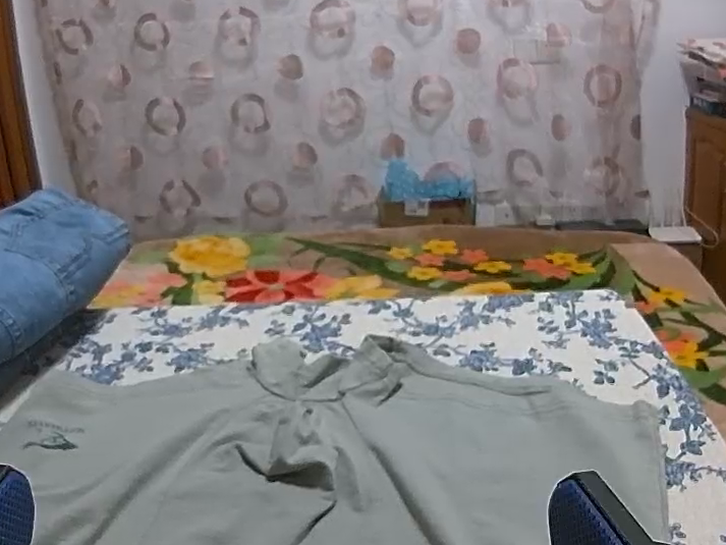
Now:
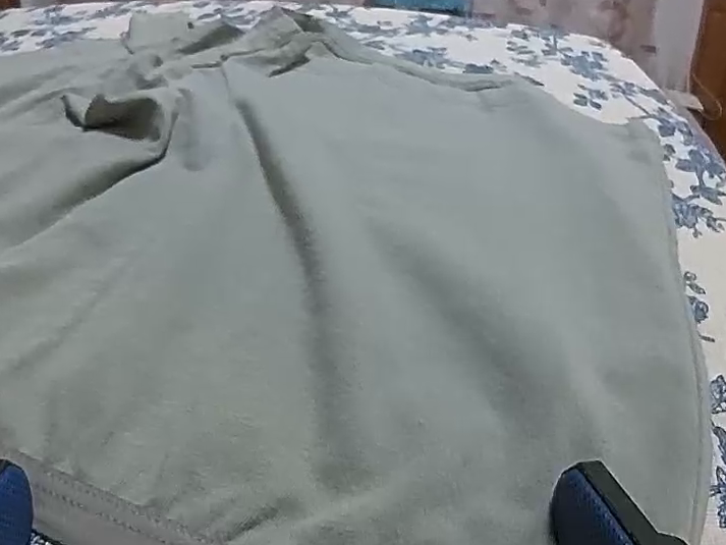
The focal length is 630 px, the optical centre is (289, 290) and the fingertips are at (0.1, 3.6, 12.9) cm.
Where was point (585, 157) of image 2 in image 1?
[607, 451]
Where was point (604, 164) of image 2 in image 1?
[619, 454]
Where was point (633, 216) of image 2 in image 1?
[640, 492]
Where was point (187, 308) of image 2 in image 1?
out of view
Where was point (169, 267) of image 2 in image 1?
out of view
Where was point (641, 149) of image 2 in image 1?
[644, 428]
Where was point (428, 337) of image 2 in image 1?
out of view
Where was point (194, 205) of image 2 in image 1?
[374, 542]
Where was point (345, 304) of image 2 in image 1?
out of view
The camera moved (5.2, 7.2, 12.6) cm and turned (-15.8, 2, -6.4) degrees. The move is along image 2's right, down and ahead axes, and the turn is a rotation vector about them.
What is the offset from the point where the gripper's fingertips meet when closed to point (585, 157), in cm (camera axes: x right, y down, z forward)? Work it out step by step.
Match in image 1: (607, 451)
Lens distortion: too large to triangulate
Depth ≈ 21.8 cm
Right of the camera ≈ 11.4 cm
Down from the camera ≈ -5.1 cm
From the fingertips = (right, down, depth) - fingertips = (11.4, -5.1, 21.8) - (0.1, 3.6, 12.9) = (11.3, -8.7, 8.9) cm
Between the fingers? no
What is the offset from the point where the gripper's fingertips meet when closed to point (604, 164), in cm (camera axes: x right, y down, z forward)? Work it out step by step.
Match in image 1: (619, 454)
Lens distortion: too large to triangulate
Depth ≈ 21.4 cm
Right of the camera ≈ 12.0 cm
Down from the camera ≈ -4.8 cm
From the fingertips = (right, down, depth) - fingertips = (12.0, -4.8, 21.4) - (0.1, 3.6, 12.9) = (11.9, -8.4, 8.5) cm
Between the fingers? no
